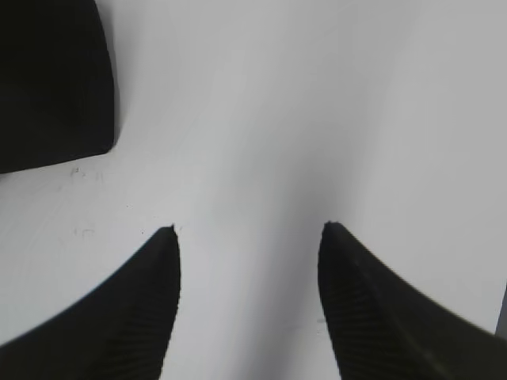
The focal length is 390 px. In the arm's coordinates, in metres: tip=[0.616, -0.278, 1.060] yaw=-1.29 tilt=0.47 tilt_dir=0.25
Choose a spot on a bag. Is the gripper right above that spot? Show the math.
Bag: at (51, 78)
Spot straight below the gripper: (243, 211)
Error right in the image ≈ -0.141 m
Error up in the image ≈ 0.105 m
Image right, in the arm's axes = (cos(yaw), sin(yaw)) = (cos(-1.29), sin(-1.29)) = (0.277, -0.961)
Image up, in the arm's axes = (-sin(yaw), cos(yaw)) = (0.961, 0.277)
Move = error right × image right + error up × image up = -0.141 × (0.277, -0.961) + 0.105 × (0.961, 0.277) = (0.062, 0.165) m
Target = tip + move = (0.616, -0.278) + (0.062, 0.165) = (0.678, -0.113) m
Length of the move = √(0.062² + 0.165²) = 0.176 m
Lined up (within 0.02 m)? 0.176 ≥ 0.02, so no
